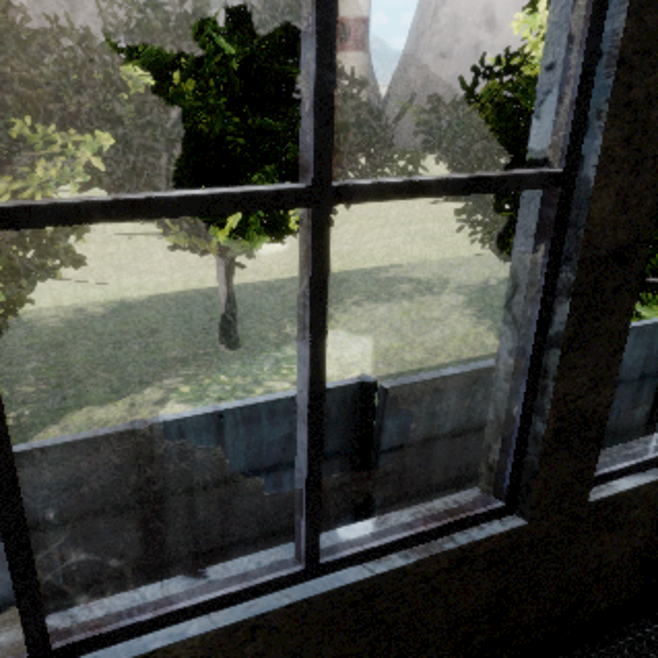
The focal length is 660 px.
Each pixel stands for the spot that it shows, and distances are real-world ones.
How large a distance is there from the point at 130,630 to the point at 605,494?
2070 mm

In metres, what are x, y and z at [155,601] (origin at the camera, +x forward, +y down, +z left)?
(2.03, 0.90, 0.57)

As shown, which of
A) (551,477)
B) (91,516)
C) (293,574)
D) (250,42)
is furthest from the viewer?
(250,42)

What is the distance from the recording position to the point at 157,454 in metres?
7.04

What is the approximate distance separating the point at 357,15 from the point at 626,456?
8674cm

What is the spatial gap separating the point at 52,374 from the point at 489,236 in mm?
11811

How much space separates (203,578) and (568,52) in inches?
82.3

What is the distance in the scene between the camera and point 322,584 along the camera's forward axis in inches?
88.5

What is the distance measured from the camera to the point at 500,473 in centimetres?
268

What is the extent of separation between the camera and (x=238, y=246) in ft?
56.5

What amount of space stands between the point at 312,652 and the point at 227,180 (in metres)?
14.4

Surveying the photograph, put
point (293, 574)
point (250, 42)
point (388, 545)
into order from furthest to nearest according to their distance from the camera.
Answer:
point (250, 42), point (388, 545), point (293, 574)

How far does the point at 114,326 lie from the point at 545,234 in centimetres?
2076

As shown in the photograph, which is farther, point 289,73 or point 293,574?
point 289,73

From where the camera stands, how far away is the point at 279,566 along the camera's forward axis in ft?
7.33

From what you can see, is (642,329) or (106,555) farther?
(642,329)

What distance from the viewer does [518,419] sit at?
256 centimetres

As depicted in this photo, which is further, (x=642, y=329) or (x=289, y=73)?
(x=289, y=73)

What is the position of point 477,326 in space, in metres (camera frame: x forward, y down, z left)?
(22.48, 0.09, -4.85)

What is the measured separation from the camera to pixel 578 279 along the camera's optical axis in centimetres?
237

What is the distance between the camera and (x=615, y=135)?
2245 millimetres

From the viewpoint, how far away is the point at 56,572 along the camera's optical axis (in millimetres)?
6798

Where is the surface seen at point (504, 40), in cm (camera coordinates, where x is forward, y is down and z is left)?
(8692, -3406, -2078)
